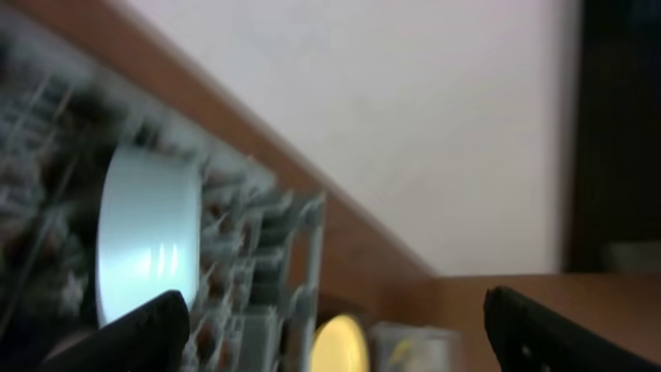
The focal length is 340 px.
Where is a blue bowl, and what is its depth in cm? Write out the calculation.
Location: (145, 243)
Endpoints: (97, 235), (199, 238)
Apparent size = √((199 − 97)² + (238 − 235)²) = 102 px
True size ≈ 5.6 cm
Distance from the camera = focal length × true size / apparent size = 340 × 5.6 / 102 = 18.7 cm
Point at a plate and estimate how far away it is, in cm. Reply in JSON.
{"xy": [341, 346], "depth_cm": 55.2}
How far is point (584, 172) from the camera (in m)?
0.534
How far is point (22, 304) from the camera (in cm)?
21.5
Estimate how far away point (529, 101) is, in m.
0.397
